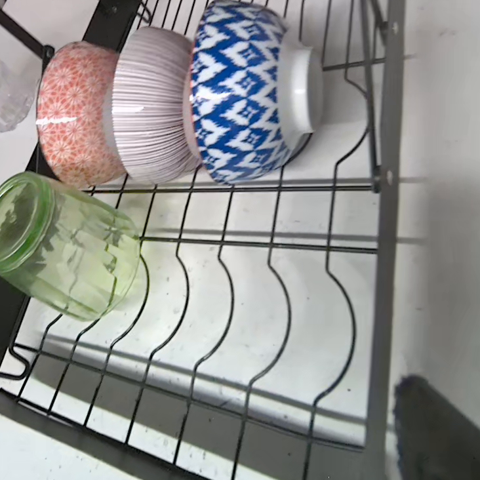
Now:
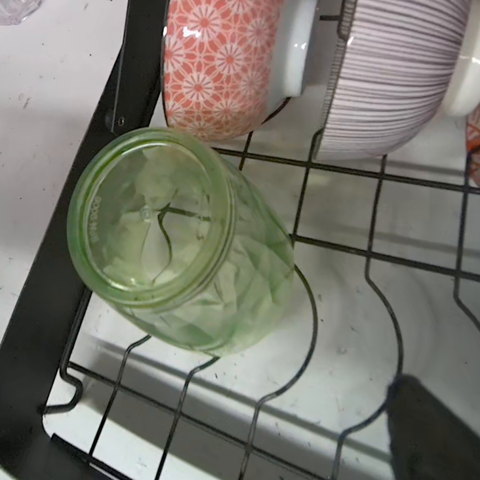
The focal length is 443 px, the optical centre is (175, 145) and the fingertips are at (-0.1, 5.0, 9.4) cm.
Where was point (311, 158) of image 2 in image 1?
[156, 187]
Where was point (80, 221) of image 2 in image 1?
out of view
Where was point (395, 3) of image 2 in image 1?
[133, 88]
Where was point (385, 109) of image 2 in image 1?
[148, 144]
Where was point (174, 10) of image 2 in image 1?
[40, 108]
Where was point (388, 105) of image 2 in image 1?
[148, 142]
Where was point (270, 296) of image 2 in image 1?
[105, 269]
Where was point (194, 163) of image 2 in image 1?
[36, 187]
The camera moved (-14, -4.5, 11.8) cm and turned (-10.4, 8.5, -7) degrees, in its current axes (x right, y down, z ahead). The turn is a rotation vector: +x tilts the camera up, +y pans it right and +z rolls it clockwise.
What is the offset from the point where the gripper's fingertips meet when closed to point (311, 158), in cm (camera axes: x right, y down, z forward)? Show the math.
Same point in image 1: (156, 187)
Lens distortion: small
Without the rotation = (156, 187) rotated by (10.4, -8.5, 7) degrees = (89, 100)
Parallax in x = 89 - 311 = -222 px
Pixels from centre = 89 - 175 = -86 px
Depth = (focal length * move right - pixels from centre * move ahead) / parallax = (443 * (-14) - (-86) * 11.8) / (-222) = (-6202 - (-1014.8)) / (-222) = -5187.2 / (-222) = 23.4 cm
Right of the camera = (x - centre x) * depth / focal length = (311 - 175) * 23.4 / 443 = 7.2 cm
Down from the camera = (y - centre y) * depth / focal length = (158 - 145) * 23.4 / 443 = 0.7 cm
From the fingertips = (right, down, depth) - fingertips = (7.2, 0.7, 23.4) - (-0.1, 5.0, 9.4) = (7.3, -4.3, 14.0) cm
If I closed now, would that point be between the fingertips? no
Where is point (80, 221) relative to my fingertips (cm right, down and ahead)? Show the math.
Same point in image 1: out of view, so can't triangulate
Estimated depth: about 16.1 cm
Right of the camera: about -3.4 cm
Down from the camera: about 2.6 cm
From the fingertips = (right, down, depth) - fingertips = (-3.4, 2.6, 16.1) - (-0.1, 5.0, 9.4) = (-3.3, -2.4, 6.7) cm
If I closed now, would that point be between the fingertips? no
